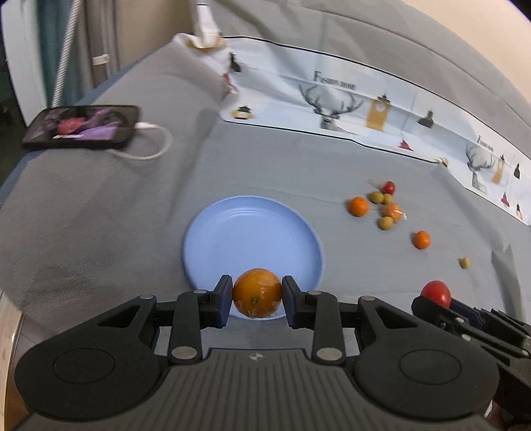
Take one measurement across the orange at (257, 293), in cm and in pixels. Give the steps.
Real size ≈ 2.9 cm
Edges: (257, 268), (257, 317)
Apparent size = 317 - 268 = 49 px
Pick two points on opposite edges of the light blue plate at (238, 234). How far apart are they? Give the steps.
Real size ≈ 20.0 cm
Edges: (184, 242), (320, 244)
Apparent size = sqrt((320 - 184)^2 + (244 - 242)^2) = 136 px
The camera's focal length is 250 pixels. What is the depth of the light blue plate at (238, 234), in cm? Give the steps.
Distance from the camera = focal length * real size / apparent size = 250 * 20.0 / 136 = 36.8 cm
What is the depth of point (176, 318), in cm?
7.8
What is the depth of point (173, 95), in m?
0.345
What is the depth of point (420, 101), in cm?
55.3
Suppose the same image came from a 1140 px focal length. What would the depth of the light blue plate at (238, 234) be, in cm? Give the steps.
Distance from the camera = focal length * real size / apparent size = 1140 * 20.0 / 136 = 167.6 cm
